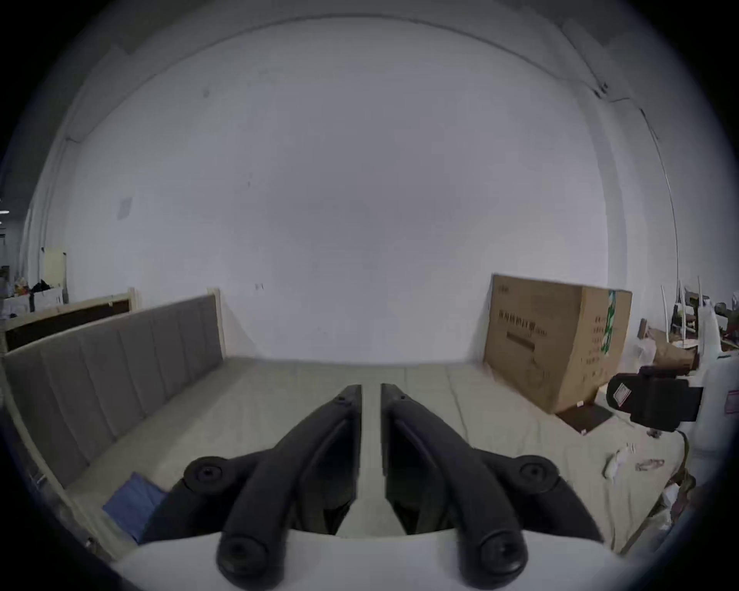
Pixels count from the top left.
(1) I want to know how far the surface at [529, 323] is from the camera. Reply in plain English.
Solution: Seen from the camera, the surface at [529, 323] lies at a depth of 78.7 cm.
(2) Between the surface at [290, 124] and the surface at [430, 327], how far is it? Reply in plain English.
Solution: Measured in 3D, the distance from the surface at [430, 327] to the surface at [290, 124] is 137.8 cm.
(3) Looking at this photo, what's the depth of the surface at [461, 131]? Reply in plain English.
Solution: From the viewpoint of this photo, the surface at [461, 131] is 96.9 cm away.
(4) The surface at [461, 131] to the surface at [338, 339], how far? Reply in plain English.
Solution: The actual distance between the surface at [461, 131] and the surface at [338, 339] is close to 138.7 cm.
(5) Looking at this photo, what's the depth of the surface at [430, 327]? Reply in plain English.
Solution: Along the camera's viewing axis, the surface at [430, 327] is 112.0 cm out.
